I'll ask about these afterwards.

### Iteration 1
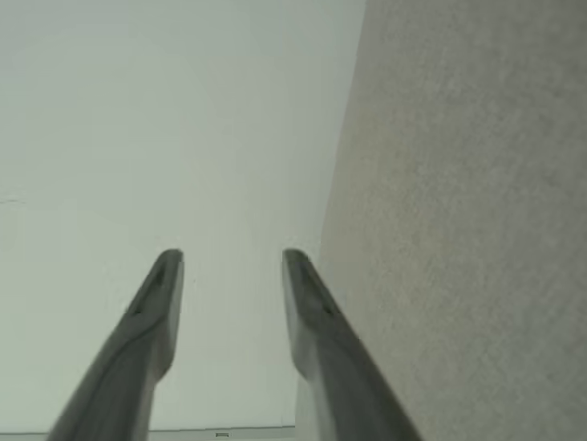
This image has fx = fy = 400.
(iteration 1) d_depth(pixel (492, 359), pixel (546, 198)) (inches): 1

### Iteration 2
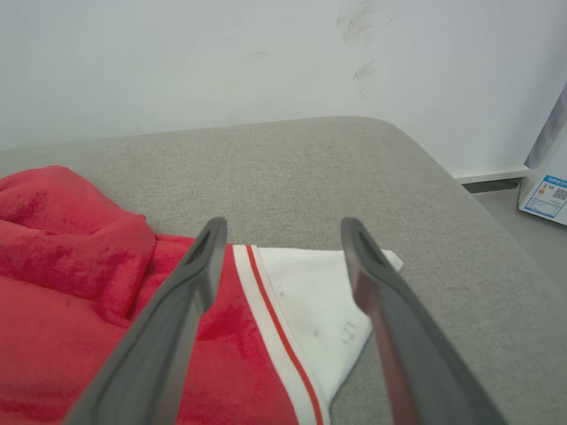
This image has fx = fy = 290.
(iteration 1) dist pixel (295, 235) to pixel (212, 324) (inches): 11
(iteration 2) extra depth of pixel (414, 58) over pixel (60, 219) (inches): 14
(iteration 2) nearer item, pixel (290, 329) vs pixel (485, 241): pixel (290, 329)
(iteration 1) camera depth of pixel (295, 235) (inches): 29
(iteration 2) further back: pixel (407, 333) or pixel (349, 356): pixel (349, 356)
